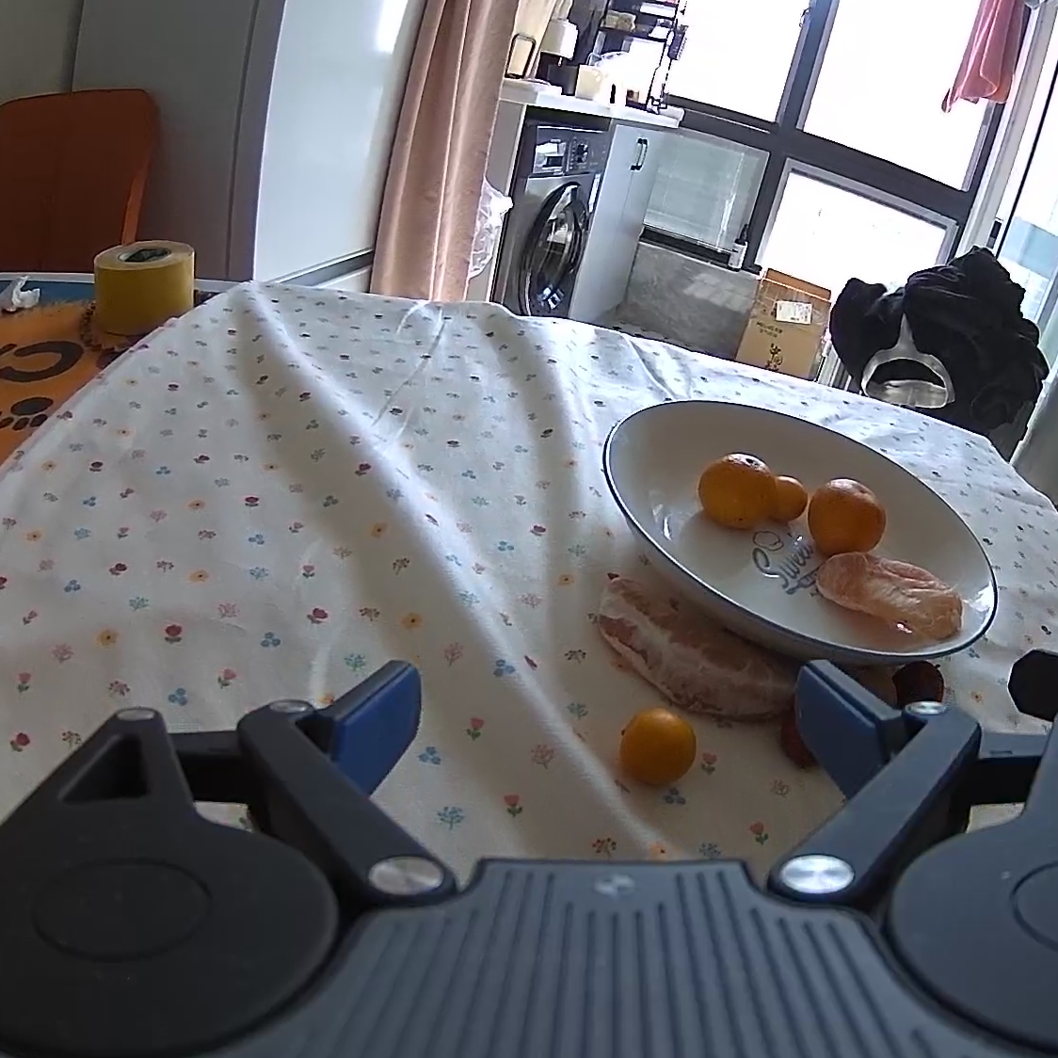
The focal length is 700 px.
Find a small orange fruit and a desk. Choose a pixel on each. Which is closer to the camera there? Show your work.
Small orange fruit: pixel (658, 745), depth: about 21.5 cm
Desk: pixel (263, 480), depth: about 30.2 cm
Compare the depths: 21.5 < 30.2
Answer: small orange fruit
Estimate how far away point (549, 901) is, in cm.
5.6
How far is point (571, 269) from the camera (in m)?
2.150
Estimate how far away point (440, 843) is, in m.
0.184
